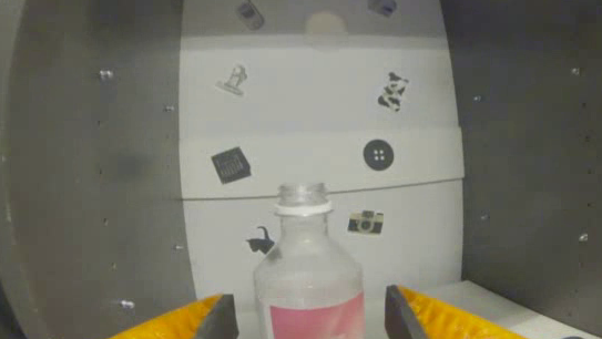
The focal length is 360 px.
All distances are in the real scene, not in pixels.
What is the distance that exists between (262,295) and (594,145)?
0.286 meters

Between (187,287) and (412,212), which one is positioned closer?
(187,287)

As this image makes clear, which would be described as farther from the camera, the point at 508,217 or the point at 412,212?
the point at 412,212

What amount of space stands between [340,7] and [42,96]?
16.50 inches

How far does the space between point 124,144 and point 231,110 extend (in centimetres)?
20.1

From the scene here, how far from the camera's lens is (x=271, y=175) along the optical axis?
428 mm

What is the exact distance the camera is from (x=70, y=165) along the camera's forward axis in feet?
0.515

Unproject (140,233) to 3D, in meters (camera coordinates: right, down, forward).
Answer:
(-0.126, 0.061, 0.259)

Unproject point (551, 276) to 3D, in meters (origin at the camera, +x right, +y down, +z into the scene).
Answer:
(0.253, 0.138, 0.286)

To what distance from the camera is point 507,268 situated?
14.38 inches

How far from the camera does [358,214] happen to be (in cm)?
44.3

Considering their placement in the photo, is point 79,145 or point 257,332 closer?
point 79,145

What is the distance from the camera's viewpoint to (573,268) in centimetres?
25.3

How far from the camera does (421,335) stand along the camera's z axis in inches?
4.44

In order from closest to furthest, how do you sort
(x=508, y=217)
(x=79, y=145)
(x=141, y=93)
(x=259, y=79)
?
1. (x=79, y=145)
2. (x=141, y=93)
3. (x=508, y=217)
4. (x=259, y=79)

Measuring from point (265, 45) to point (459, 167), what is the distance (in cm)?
32.3

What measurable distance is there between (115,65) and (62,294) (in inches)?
6.70

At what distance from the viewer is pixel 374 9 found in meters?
0.443

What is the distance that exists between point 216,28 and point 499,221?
0.455 metres

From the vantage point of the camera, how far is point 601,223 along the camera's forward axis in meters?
0.220

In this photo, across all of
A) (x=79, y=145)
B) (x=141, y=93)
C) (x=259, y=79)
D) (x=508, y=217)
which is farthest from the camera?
(x=259, y=79)

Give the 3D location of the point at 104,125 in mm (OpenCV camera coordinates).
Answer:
(-125, -27, 201)

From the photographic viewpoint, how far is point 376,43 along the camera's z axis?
0.444m
